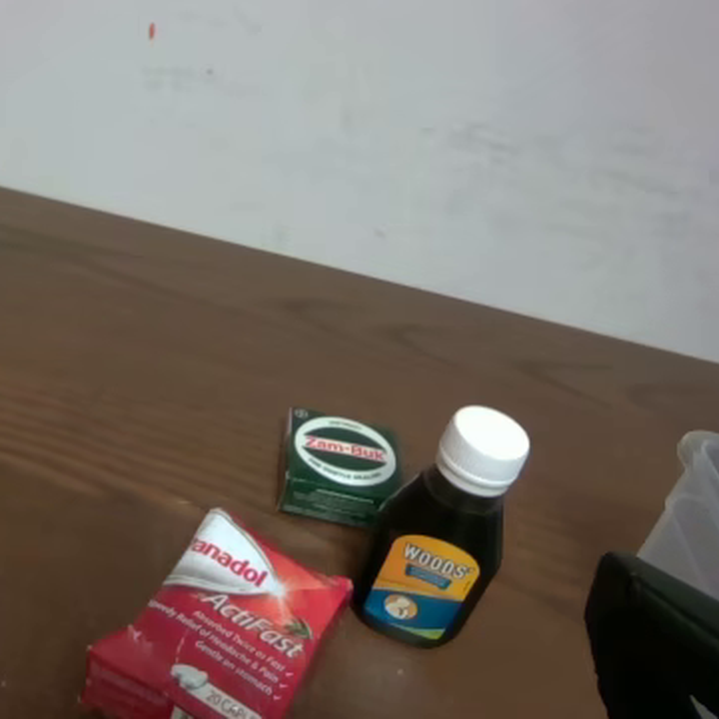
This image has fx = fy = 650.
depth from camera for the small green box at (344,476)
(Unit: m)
The small green box at (344,476) sits 0.333 metres from the camera.
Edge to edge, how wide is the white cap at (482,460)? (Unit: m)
For the white cap at (482,460), the width is 0.028 metres.
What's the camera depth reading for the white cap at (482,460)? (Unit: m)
The z-distance from the camera to the white cap at (482,460) is 0.230 metres.
